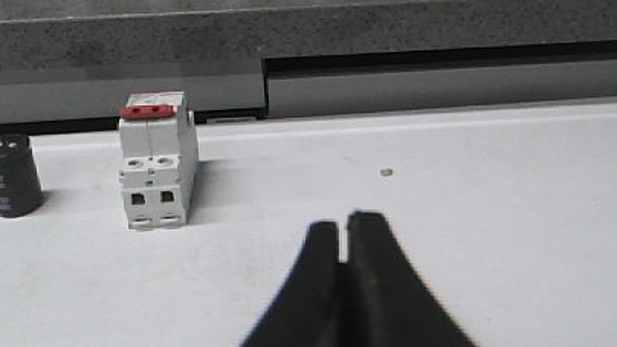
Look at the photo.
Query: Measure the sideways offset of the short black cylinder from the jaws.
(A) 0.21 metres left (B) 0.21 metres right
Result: A
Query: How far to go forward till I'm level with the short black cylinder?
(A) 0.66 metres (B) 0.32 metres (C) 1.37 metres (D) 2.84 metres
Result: B
